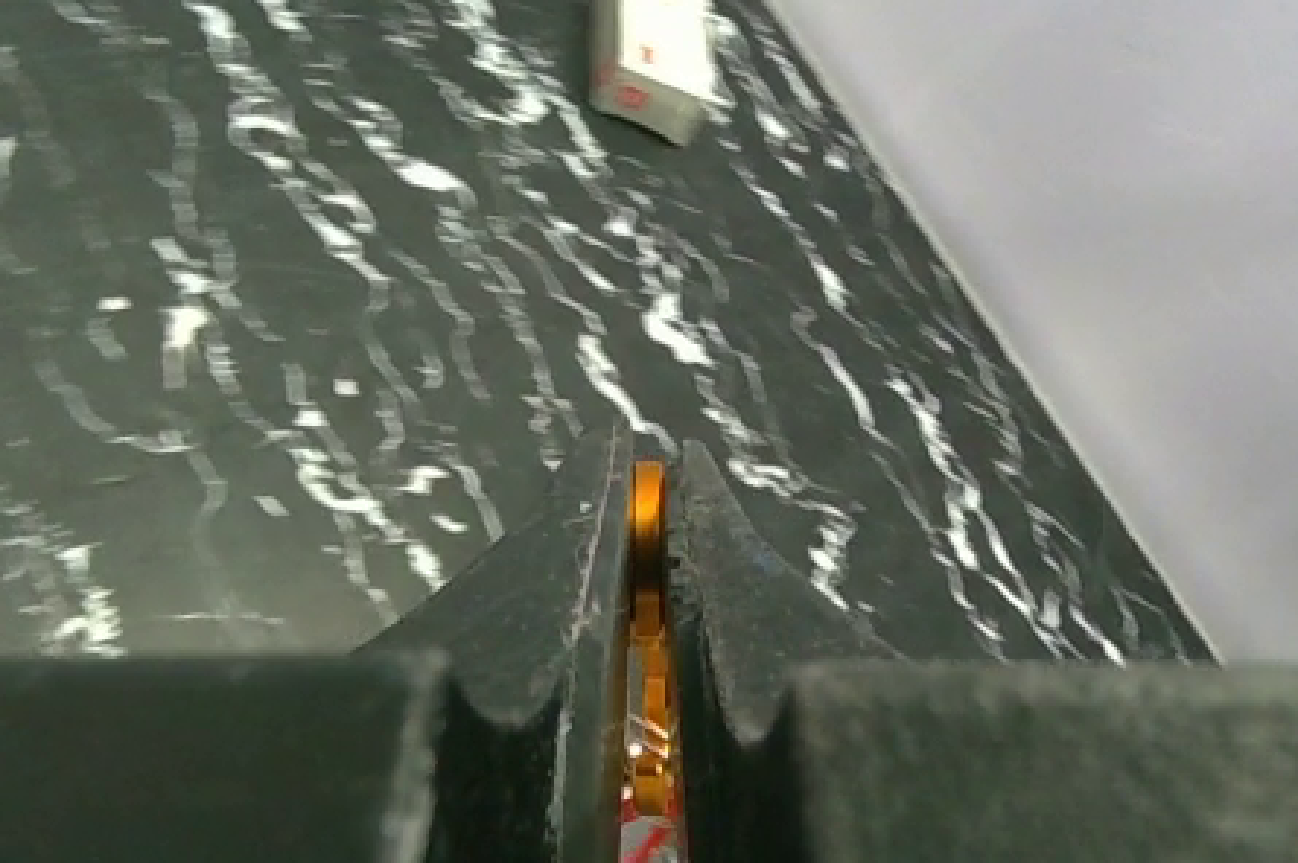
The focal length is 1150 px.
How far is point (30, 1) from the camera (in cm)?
46.4
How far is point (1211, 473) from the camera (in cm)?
68.5
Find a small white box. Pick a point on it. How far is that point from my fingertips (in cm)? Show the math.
Where the fingertips would meet: pixel (647, 462), depth ~ 14.9 cm
Small white box: pixel (654, 68), depth ~ 60.4 cm
Forward = object depth - fingertip depth = 60.4 - 14.9 = 45.5 cm
Right of the fingertips ~ -0.2 cm
Down from the fingertips ~ -15.0 cm
Total distance = sqrt(forward**2 + right**2 + down**2) = sqrt(45.5**2 + (-0.2)**2 + (-15.0)**2) = 47.9 cm
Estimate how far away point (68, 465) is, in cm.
38.5
